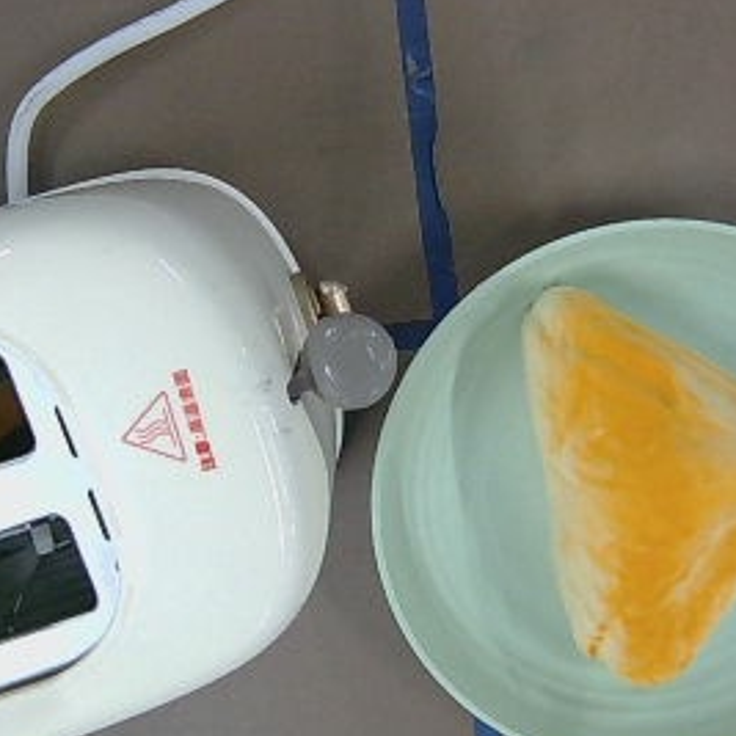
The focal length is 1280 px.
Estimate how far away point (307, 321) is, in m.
0.363
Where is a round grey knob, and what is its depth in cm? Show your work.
Pixel: (345, 368)
Opposite edges: (333, 405), (363, 316)
Span in the image = sqrt((363 - 333)^2 + (405 - 316)^2) = 94 px
True span ≈ 2.3 cm
Depth = focal length * true span / span in the image = 1280 * 2.3 / 94 = 31.3 cm
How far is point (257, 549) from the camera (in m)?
0.300
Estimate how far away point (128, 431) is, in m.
0.294
